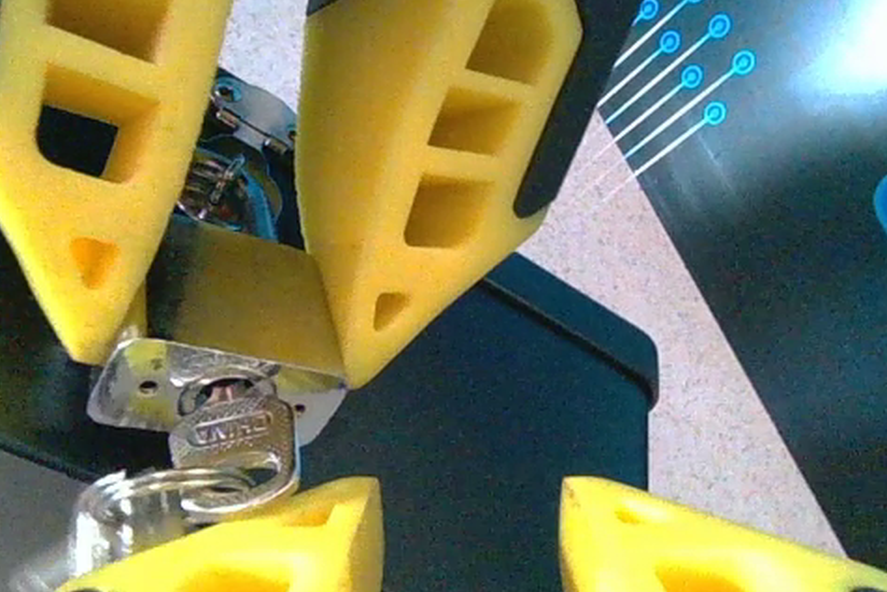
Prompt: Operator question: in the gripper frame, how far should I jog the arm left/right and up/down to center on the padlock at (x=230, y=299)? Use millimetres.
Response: Left by 31 millimetres / up by 24 millimetres.

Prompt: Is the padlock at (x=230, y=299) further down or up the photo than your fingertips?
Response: Up.

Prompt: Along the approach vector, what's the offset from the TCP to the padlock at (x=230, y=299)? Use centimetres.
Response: 1.3 centimetres.

